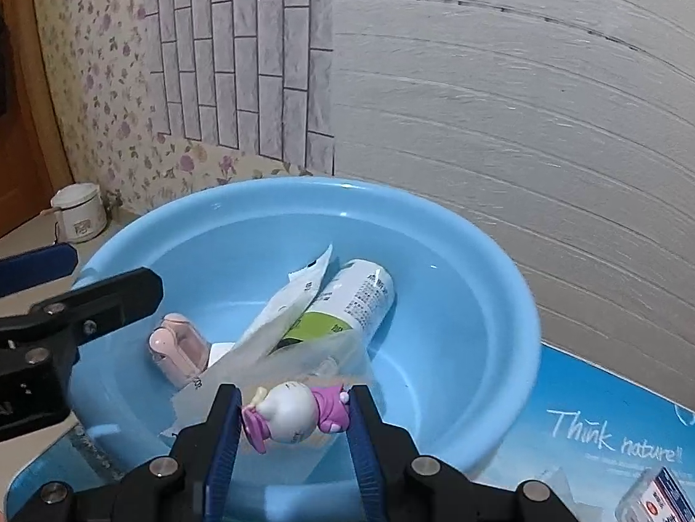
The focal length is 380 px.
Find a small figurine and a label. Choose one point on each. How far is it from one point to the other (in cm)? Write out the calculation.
Small figurine: pixel (285, 413), depth ≈ 10.8 cm
Label: pixel (357, 299), depth ≈ 24.5 cm
Difference in the image plane ≈ 5.5 cm
Depth difference = 24.5 - 10.8 = 13.7 cm
Straight-line distance = sqrt(difference in the image plane^2 + depth difference^2) = sqrt(5.5^2 + 13.7^2) = 14.8 cm
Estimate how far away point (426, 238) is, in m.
0.256
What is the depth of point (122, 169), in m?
1.382
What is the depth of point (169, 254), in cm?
25.7
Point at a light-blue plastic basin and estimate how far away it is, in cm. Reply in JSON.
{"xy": [456, 352], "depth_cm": 21.5}
